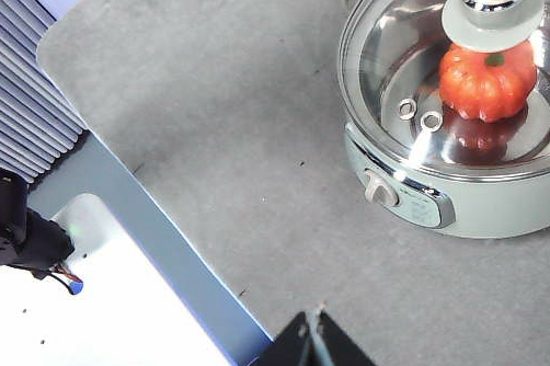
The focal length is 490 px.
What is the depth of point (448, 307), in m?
0.452
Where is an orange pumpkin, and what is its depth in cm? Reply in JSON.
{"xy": [487, 87], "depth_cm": 40.9}
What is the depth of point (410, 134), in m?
0.471
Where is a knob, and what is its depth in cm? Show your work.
Location: (380, 192)
Edge pixels: (367, 181), (393, 207)
Size in the image = sqrt((393 - 367)^2 + (207 - 181)^2) = 37 px
True size: about 3.2 cm
Distance = focal length * true size / size in the image = 490 * 3.2 / 37 = 42.4 cm
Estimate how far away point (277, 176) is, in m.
0.549
